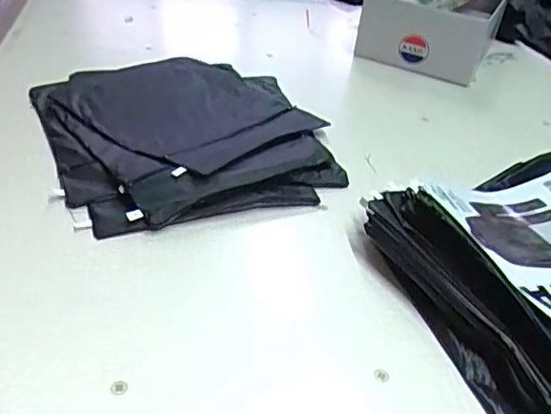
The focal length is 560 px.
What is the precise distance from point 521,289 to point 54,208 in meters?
0.49

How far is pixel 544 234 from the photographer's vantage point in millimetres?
634

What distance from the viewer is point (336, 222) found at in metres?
0.65

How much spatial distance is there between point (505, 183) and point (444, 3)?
1.995 ft

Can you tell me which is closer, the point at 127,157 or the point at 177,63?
the point at 127,157

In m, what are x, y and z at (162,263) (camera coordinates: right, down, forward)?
(-0.113, 0.057, 0.558)

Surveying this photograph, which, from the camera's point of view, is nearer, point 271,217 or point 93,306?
point 93,306

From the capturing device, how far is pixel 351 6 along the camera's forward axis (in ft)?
5.22

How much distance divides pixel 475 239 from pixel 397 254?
0.08 metres

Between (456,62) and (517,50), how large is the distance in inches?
11.51

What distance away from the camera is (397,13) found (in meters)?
1.13

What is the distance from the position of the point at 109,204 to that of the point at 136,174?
0.163 feet

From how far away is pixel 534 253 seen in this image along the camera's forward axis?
23.09 inches

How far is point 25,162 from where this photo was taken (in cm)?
67.4

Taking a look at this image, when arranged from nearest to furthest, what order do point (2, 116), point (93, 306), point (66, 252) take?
point (93, 306) → point (66, 252) → point (2, 116)

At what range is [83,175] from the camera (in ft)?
2.15

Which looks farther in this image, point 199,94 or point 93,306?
point 199,94

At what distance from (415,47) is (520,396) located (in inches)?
29.36

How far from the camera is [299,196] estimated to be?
0.68 m

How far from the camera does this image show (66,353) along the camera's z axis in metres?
0.47

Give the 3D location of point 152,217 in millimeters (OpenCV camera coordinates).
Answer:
(-134, 12, 601)

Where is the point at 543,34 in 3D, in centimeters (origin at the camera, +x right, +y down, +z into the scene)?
(62.3, -39.9, 129.0)

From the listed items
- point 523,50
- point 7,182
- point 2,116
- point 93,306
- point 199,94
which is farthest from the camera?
point 523,50
